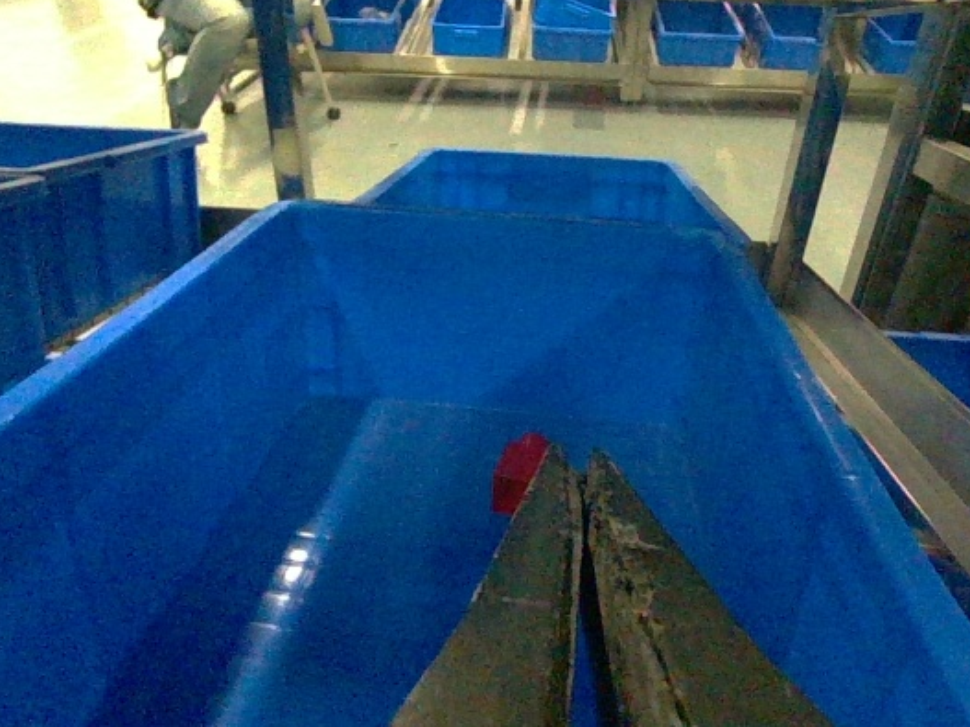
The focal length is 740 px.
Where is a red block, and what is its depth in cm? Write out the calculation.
Location: (523, 455)
Edges: (495, 512), (534, 433)
Apparent size = sqrt((534 - 495)**2 + (512 - 433)**2) = 88 px
Real size ~ 6.2 cm
Distance = focal length * real size / apparent size = 740 * 6.2 / 88 = 52.1 cm
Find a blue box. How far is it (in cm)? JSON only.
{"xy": [221, 514], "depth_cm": 45.3}
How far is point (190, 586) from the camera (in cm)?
41.1
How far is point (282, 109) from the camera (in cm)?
91.6
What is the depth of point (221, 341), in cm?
43.3
